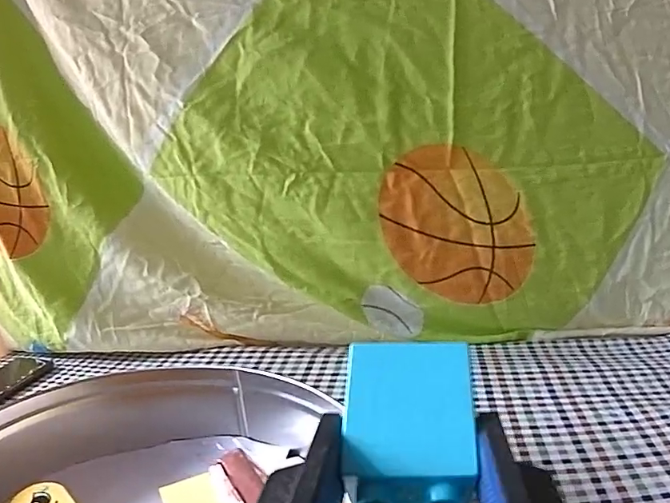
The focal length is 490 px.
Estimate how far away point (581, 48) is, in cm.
41.9
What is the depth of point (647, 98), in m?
0.435
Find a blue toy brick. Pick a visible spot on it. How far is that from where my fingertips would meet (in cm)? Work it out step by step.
Where the fingertips would meet: pixel (406, 431), depth ≈ 13.1 cm
Blue toy brick: pixel (411, 412), depth ≈ 11.1 cm
Ahead = object depth - fingertip depth = 11.1 - 13.1 = -2.0 cm
Right of the fingertips ≈ 0.1 cm
Down from the fingertips ≈ -1.0 cm
Straight-line distance = sqrt(ahead^2 + right^2 + down^2) = sqrt((-2.0)^2 + 0.1^2 + (-1.0)^2) = 2.2 cm
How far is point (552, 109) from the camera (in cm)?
43.5
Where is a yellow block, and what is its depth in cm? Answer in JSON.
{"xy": [202, 498], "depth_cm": 17.5}
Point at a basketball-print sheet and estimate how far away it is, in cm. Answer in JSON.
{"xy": [313, 50], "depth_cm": 40.3}
